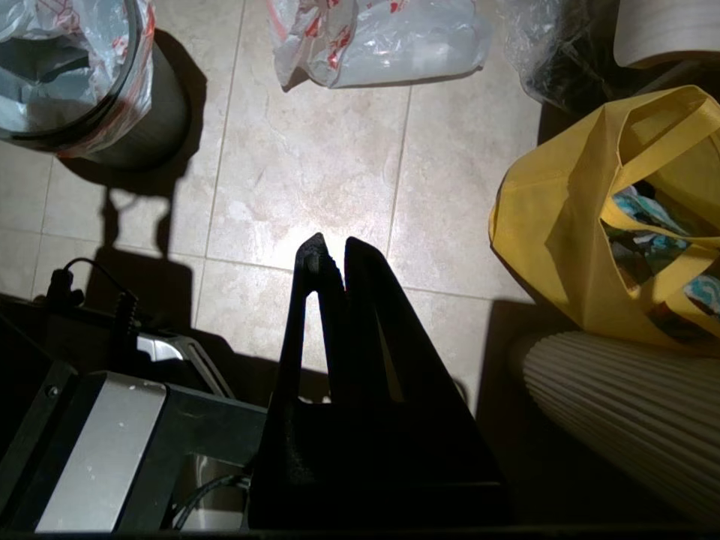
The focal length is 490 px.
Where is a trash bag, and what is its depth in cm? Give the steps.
Location: (360, 42)
Edge pixels: (274, 43), (489, 43)
Apparent span = 489 - 274 = 215 px
Real span ≈ 32.8 cm
Distance from the camera = focal length * real span / apparent span = 490 * 32.8 / 215 = 74.8 cm
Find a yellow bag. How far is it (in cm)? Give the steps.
Location: (660, 137)
Edge pixels: (636, 97), (636, 340)
Apparent span = 340 - 97 = 243 px
Real span ≈ 23.8 cm
Distance from the camera = focal length * real span / apparent span = 490 * 23.8 / 243 = 48.0 cm
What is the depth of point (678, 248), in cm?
56.1
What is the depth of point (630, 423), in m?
0.439
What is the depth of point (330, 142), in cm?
81.4
